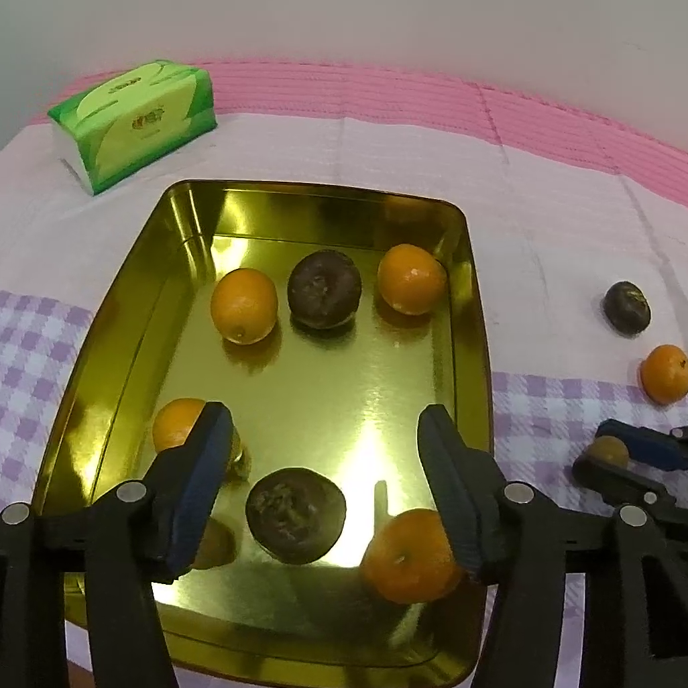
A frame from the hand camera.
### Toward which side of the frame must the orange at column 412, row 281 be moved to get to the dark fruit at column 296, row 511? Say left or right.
left

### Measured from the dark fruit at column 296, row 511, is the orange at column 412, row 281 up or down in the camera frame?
up

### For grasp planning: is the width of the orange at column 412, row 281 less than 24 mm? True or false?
False

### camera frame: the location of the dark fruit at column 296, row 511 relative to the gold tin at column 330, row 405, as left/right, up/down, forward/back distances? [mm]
14 left, 31 down, 55 back

